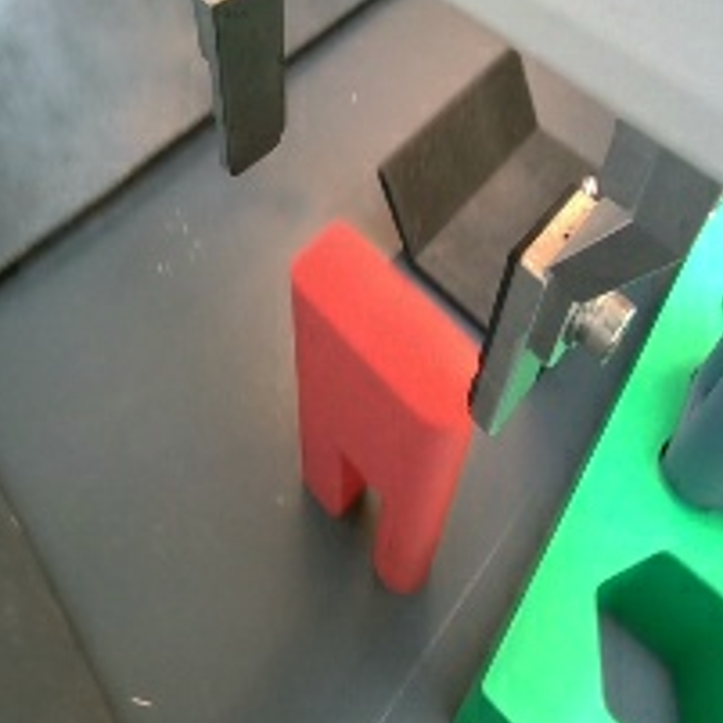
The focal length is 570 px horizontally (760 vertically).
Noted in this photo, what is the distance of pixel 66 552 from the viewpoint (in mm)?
229

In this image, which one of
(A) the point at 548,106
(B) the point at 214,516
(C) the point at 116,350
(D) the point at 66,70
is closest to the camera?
(B) the point at 214,516

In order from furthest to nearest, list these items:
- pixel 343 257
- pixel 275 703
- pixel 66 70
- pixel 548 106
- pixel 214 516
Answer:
pixel 548 106
pixel 66 70
pixel 214 516
pixel 275 703
pixel 343 257

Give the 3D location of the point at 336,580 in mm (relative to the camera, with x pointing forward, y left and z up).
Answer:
(231, 10, -68)

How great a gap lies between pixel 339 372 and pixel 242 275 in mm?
145

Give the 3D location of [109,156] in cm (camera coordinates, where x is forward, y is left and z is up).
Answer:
(31.3, 14.4, 8.8)

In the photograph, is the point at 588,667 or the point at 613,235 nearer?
the point at 613,235

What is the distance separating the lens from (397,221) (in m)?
0.295

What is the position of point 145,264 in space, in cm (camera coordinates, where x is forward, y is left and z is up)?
(30.1, 11.8, 4.0)

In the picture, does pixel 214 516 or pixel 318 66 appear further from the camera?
pixel 318 66

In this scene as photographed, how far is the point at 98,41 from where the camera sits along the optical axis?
308mm

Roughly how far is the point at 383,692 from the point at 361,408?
9.3 centimetres

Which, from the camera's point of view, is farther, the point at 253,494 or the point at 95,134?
the point at 95,134

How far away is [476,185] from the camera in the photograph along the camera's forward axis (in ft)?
1.065

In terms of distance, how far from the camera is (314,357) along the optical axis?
18.1 cm

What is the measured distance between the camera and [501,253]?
305 millimetres

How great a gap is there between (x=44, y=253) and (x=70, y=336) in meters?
0.051

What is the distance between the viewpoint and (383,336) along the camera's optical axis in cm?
16.0

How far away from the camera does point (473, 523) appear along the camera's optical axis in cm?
24.5

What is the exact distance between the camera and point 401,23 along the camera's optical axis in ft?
1.354

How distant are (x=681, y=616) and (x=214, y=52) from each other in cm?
20.4

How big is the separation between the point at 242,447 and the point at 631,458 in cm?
15.8

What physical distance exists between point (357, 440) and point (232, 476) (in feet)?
0.284
